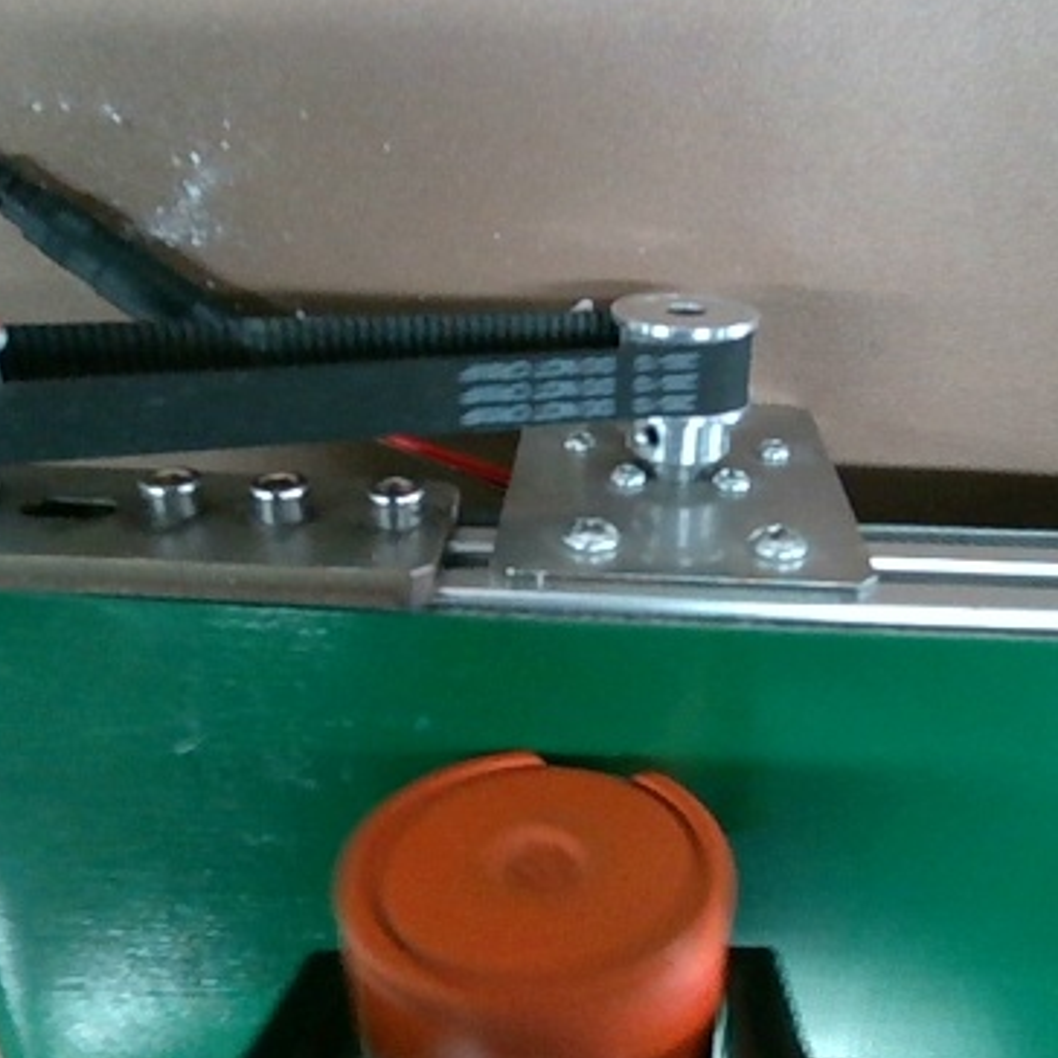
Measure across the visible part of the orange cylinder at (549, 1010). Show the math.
Real size ≈ 4.1 cm
Endpoints: (356, 1010), (722, 1010)
Apparent size = 722 - 356 = 366 px
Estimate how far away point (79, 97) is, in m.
0.17
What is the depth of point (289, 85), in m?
0.17
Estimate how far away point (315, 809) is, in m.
0.16
